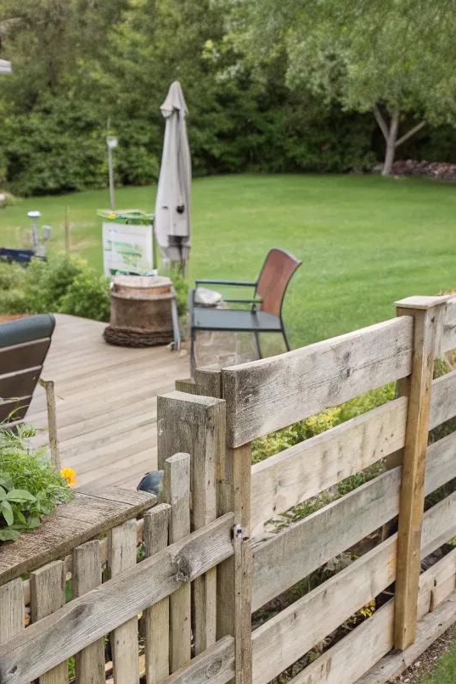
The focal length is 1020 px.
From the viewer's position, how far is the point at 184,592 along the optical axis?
2558 millimetres

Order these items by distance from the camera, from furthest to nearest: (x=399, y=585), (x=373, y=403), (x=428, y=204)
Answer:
1. (x=428, y=204)
2. (x=373, y=403)
3. (x=399, y=585)

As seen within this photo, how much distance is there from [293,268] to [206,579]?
201 inches

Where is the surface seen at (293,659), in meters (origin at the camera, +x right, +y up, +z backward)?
(0.21, -1.00, -3.14)

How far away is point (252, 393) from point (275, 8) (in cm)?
584

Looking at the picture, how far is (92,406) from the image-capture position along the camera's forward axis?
719 centimetres

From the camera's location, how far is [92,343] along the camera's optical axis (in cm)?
939

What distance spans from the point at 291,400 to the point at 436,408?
3.86 ft

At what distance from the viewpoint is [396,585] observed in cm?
380

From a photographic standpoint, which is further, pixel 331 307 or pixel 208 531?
pixel 331 307

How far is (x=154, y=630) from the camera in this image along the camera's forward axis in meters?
2.47

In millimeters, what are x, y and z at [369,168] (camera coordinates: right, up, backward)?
(4582, 5583, -33488)

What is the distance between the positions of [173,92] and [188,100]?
74.0 feet

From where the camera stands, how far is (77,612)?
7.08ft

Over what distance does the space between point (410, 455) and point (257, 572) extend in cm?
102

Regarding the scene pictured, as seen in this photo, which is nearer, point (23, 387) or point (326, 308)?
point (23, 387)

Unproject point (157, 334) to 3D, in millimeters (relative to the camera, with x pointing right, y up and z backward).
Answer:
(-632, 60, -9169)

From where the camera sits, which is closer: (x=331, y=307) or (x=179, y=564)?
(x=179, y=564)

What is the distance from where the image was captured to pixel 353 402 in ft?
16.5

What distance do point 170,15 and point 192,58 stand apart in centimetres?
161

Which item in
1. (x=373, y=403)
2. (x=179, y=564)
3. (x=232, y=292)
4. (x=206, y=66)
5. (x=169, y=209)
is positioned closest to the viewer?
(x=179, y=564)

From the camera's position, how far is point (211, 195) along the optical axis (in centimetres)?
2799

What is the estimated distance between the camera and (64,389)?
7661 mm
